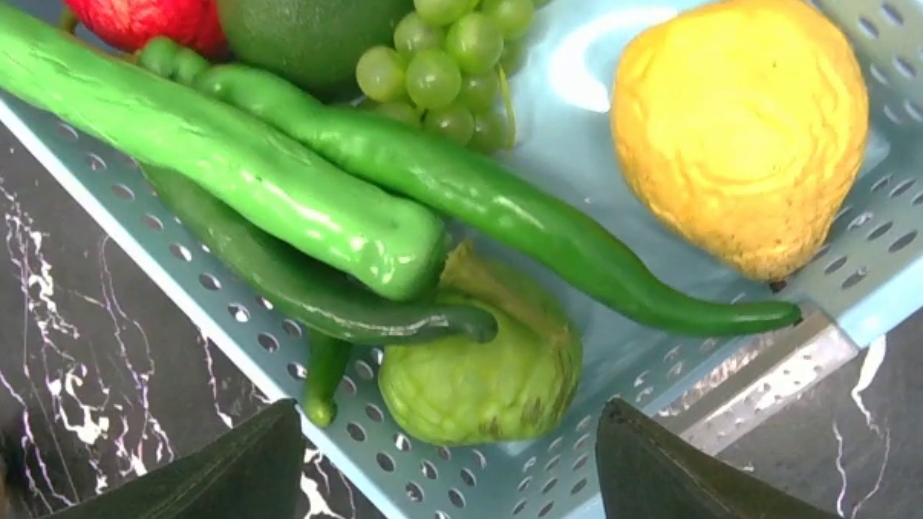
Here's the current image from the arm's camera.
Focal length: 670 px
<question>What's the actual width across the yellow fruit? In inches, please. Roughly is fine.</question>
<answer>3 inches</answer>
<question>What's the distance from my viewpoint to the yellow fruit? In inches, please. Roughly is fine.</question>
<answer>7 inches</answer>
